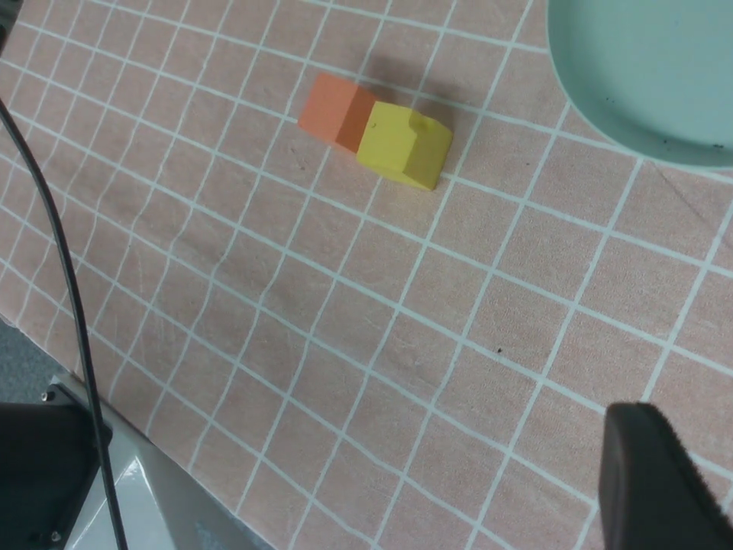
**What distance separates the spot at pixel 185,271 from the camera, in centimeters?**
50.1 cm.

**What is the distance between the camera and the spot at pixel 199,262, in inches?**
19.5 in.

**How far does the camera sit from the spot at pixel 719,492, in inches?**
11.1 in.

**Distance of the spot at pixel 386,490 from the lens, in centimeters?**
37.4 cm.

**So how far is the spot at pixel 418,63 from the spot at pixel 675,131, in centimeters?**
16.2 cm.

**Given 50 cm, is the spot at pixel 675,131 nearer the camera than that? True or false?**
True.

